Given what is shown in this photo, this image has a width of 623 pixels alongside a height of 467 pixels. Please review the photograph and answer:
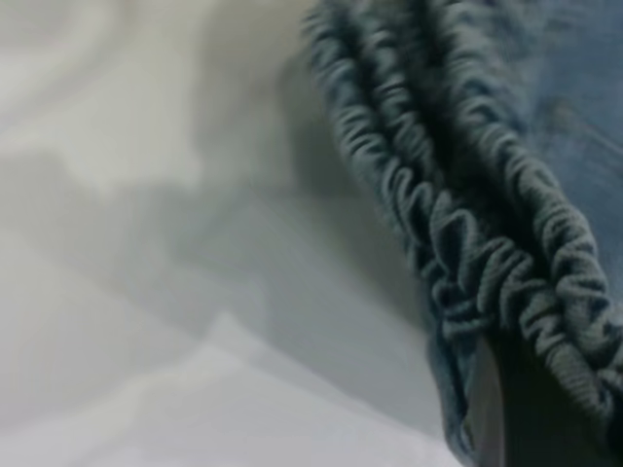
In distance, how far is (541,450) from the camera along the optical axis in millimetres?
83

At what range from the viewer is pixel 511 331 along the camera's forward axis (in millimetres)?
170

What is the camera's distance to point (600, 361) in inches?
4.22

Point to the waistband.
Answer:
[468, 244]

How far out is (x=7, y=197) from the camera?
15.5 centimetres

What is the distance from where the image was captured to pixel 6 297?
0.160 m

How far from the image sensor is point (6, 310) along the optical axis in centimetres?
16.0

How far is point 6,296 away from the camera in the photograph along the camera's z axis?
16.0cm
